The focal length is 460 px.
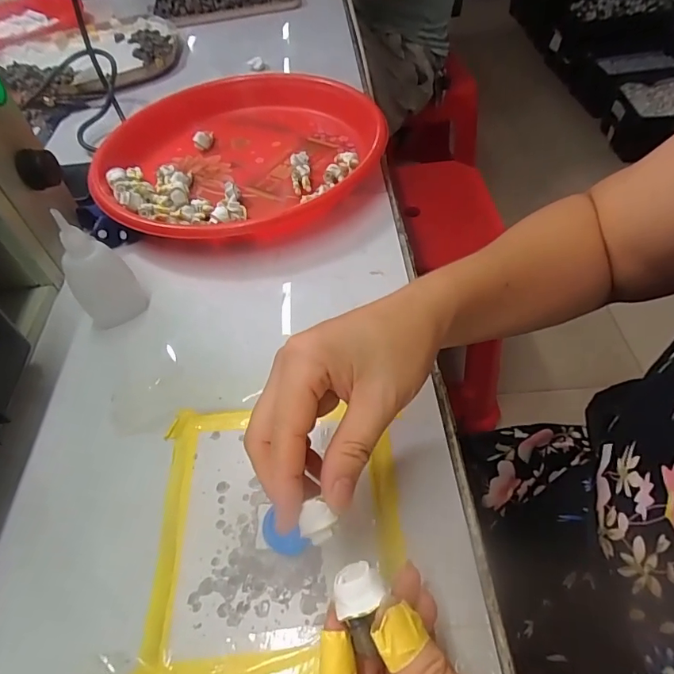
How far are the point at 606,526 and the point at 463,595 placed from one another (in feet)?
0.29

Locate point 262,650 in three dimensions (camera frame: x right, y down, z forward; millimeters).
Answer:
(-35, 150, 220)

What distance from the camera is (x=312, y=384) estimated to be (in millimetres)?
199

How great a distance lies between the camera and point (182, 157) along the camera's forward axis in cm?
52.4

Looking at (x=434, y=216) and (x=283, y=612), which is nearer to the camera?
(x=283, y=612)

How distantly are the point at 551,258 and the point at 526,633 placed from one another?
0.841 feet

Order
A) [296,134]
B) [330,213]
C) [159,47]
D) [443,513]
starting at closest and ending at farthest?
[443,513] < [330,213] < [296,134] < [159,47]

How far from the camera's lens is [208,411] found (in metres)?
0.31

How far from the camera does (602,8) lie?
2183 millimetres

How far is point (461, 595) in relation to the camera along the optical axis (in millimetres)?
233

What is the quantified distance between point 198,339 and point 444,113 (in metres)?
1.13

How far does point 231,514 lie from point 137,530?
0.182ft

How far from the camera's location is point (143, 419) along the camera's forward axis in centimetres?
31.2

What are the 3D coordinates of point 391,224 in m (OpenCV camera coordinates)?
(0.050, -0.105, 0.429)

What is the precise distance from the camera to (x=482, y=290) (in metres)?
0.26

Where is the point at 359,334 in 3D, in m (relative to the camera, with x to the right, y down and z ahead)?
(0.010, -0.001, 0.211)

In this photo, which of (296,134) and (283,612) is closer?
(283,612)

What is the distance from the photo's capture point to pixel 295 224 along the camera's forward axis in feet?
1.31

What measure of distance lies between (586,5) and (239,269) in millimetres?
2684

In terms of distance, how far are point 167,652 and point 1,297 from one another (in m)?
0.32

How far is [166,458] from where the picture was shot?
0.949 feet

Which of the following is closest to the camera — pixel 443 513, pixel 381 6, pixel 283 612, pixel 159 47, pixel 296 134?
pixel 283 612
